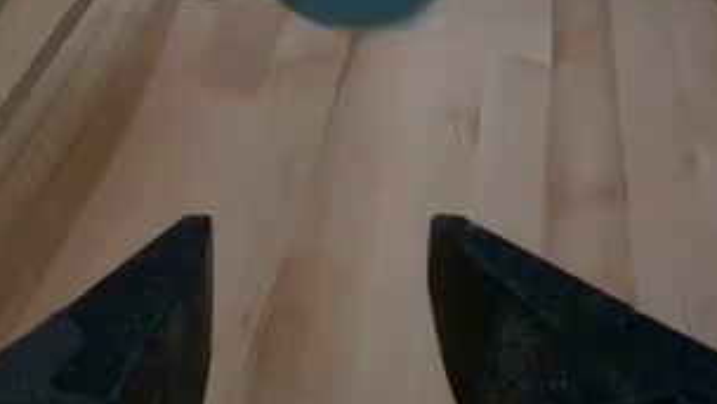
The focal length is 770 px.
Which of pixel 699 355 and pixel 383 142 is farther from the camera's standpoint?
pixel 383 142

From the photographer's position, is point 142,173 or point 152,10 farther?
point 152,10

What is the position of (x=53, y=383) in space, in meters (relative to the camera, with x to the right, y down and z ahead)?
(-0.025, 0.015, 0.060)

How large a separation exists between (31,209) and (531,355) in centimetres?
36.7

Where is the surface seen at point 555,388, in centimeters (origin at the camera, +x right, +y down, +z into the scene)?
(1.8, 1.7, 7.5)

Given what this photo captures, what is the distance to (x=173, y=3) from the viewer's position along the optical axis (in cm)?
51.8

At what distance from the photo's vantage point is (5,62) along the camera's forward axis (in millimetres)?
256

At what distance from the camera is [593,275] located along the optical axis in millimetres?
442

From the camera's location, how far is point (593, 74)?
552mm

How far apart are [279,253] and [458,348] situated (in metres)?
0.315

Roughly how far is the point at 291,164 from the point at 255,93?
60 millimetres

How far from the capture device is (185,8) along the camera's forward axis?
0.516 m

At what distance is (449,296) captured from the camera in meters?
0.100

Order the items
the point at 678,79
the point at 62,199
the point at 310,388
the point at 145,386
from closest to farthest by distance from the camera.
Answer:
the point at 145,386 < the point at 310,388 < the point at 62,199 < the point at 678,79

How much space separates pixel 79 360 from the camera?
0.064 meters

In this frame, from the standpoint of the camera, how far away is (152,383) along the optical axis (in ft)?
0.229

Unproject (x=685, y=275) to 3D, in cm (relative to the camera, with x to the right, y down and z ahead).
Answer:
(17.9, 3.9, 45.6)

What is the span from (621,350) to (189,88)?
42.7 centimetres

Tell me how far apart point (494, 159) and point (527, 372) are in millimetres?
408

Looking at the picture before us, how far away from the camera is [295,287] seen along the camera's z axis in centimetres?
39.8

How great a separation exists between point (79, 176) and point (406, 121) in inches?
8.02

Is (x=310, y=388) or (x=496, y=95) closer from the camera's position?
(x=310, y=388)

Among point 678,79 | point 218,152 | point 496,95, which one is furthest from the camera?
point 678,79
